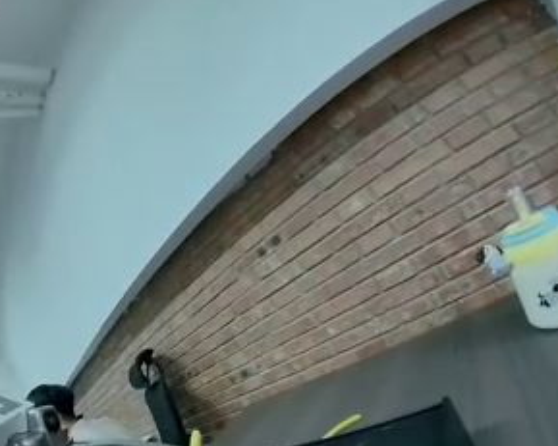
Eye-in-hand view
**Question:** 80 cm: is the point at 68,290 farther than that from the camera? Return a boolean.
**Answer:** True

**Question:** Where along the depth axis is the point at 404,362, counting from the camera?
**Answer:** About 51.8 cm

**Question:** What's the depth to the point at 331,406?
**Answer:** About 50.6 cm

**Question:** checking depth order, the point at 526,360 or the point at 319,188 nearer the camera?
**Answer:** The point at 526,360

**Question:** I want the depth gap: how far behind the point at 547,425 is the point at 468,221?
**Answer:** About 52.7 cm

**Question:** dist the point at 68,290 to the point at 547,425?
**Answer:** About 206.0 cm

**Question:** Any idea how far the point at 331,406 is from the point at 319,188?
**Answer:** About 61.4 cm

